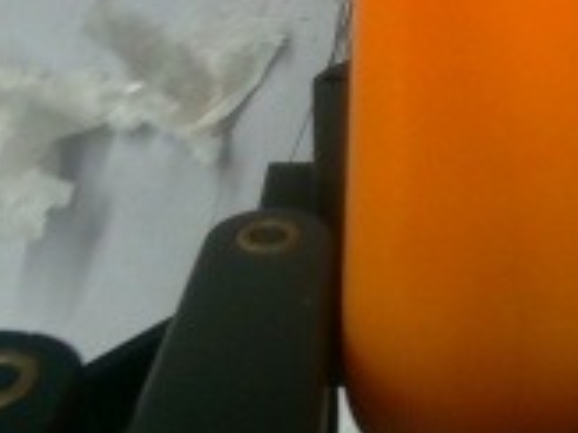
Question: Is point column 54, row 357 less than 10 cm out from the lens?
Answer: yes

Question: How far does point column 12, row 82 lie from the point of view of this shot (cm)?
Answer: 19.5 cm

Question: distance from camera to point column 445, row 167 (cm)?
Answer: 6.7 cm

Question: Looking at this photo, what's the depth of point column 294, row 279 (cm)?
Answer: 7.6 cm

Question: If you stretched a string from point column 576, row 308 straight to point column 294, row 279, how long would it be (cm)?
Answer: 2.7 cm

Question: Give me the range from the camera to point column 576, row 308. I need it in cm.
Answer: 6.3 cm

Question: Not the pixel distance, the real one: how far is point column 445, row 167 from point column 54, row 357 (cm)?
Answer: 3.8 cm

